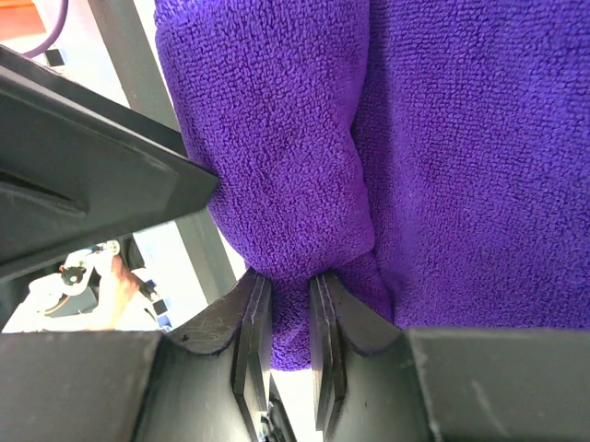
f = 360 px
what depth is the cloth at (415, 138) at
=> About 0.103 metres.
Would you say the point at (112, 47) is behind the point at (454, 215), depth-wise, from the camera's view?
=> Yes.
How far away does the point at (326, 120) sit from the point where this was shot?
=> About 0.102 metres.
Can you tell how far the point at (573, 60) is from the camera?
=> About 0.072 metres.
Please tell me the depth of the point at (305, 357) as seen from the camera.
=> About 0.142 metres.
